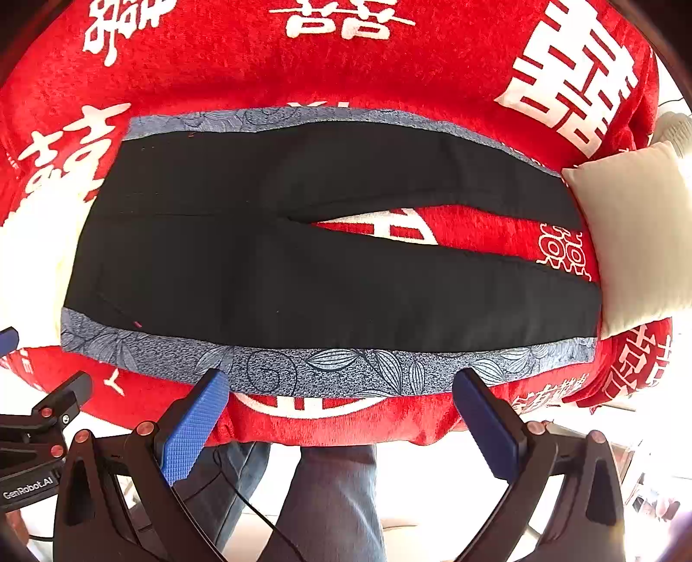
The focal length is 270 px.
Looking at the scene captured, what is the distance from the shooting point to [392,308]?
25.7 centimetres

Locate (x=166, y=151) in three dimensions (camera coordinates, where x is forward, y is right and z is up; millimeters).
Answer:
(289, -259, 209)

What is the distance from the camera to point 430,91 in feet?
1.01

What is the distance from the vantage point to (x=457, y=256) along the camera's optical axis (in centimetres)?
27.2

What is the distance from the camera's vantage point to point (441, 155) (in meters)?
0.32

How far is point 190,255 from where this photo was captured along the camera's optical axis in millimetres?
260

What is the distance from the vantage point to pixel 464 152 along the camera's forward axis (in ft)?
1.09

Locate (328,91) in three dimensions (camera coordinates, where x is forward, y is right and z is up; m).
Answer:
(0.321, -0.020, 0.309)

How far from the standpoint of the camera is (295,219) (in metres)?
0.28

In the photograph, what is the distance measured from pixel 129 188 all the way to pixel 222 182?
0.15m

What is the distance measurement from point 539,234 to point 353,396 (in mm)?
355

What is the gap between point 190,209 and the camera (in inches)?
10.84

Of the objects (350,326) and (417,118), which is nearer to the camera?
(350,326)

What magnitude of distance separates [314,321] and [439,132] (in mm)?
341

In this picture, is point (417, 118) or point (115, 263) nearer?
point (115, 263)

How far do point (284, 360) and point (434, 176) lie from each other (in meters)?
0.29

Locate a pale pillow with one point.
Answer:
(640, 234)
